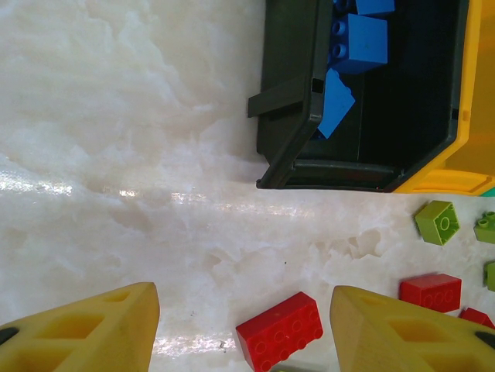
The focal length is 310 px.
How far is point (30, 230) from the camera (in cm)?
17.4
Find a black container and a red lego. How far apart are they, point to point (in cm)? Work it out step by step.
Black container: at (401, 120), depth ~ 22.9 cm
Red lego: at (281, 331), depth ~ 22.7 cm
Gap in the image plane ~ 18.3 cm
Depth gap = 22.9 - 22.7 = 0.2 cm
Total distance = sqrt(gap in the image plane**2 + depth gap**2) = sqrt(18.3**2 + 0.2**2) = 18.3 cm
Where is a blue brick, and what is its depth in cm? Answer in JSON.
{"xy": [360, 38], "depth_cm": 21.8}
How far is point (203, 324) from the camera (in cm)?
22.2
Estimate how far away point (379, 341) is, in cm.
6.3
